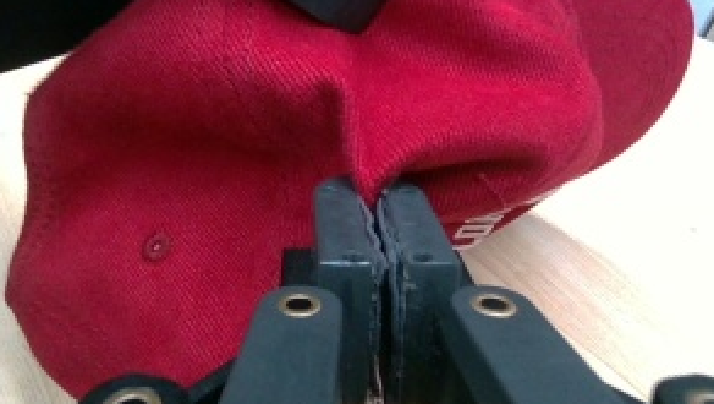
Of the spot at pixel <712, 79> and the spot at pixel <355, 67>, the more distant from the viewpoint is the spot at pixel <712, 79>.
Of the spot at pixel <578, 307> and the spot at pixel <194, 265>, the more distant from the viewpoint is the spot at pixel <578, 307>.
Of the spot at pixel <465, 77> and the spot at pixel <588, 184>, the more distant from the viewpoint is the spot at pixel <588, 184>.
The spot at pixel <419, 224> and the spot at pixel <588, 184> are 0.28m apart.
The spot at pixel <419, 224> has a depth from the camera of 0.09m.
